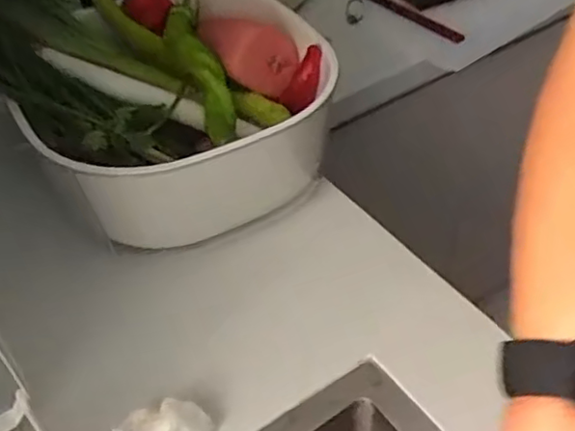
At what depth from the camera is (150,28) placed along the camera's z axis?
22.69 inches

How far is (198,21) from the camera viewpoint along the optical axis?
0.60 meters

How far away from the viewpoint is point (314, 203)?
1.839 ft

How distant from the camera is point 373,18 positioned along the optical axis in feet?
2.62

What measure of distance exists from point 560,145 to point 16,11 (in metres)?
0.42

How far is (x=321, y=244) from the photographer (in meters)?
0.55

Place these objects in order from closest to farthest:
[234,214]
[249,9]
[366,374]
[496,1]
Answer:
[366,374], [234,214], [249,9], [496,1]

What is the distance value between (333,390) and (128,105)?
0.26 meters

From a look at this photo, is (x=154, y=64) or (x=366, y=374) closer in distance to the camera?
(x=366, y=374)

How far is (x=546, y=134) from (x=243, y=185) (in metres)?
0.27

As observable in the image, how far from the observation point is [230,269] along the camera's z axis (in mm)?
538

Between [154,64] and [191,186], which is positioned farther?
[154,64]

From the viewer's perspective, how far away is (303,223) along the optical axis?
0.55 m

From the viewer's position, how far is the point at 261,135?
1.545ft

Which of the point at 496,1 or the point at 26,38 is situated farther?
the point at 496,1

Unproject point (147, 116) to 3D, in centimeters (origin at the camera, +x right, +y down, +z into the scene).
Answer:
(-10.8, -7.6, 51.7)

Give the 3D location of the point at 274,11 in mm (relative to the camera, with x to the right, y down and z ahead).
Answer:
(-11, -181, 592)

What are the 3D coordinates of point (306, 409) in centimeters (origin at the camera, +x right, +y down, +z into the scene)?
(1.3, 13.3, 44.1)

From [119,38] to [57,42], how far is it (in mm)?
52

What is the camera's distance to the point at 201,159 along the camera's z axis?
0.45m

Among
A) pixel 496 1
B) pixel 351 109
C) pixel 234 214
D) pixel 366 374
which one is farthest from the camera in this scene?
pixel 496 1

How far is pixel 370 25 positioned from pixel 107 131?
1.356 ft
